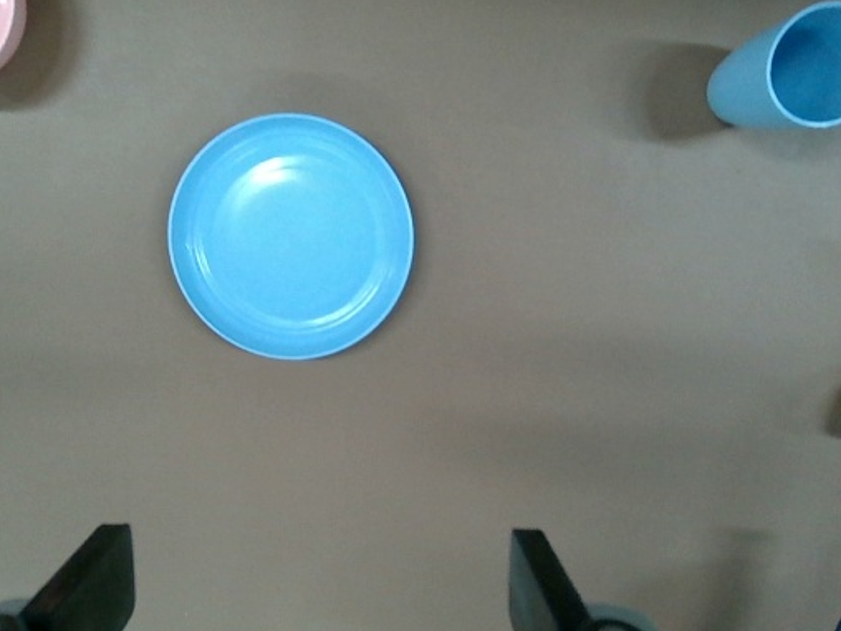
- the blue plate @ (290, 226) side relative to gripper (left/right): left
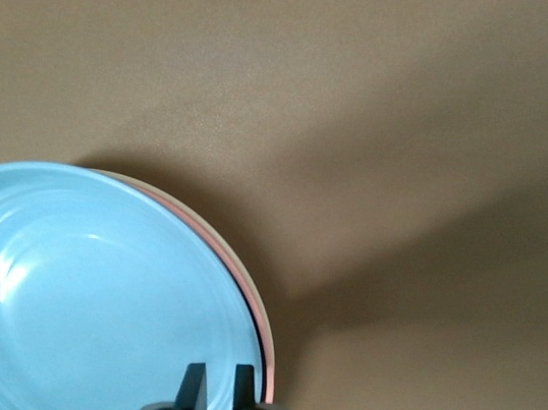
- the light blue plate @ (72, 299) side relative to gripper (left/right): left
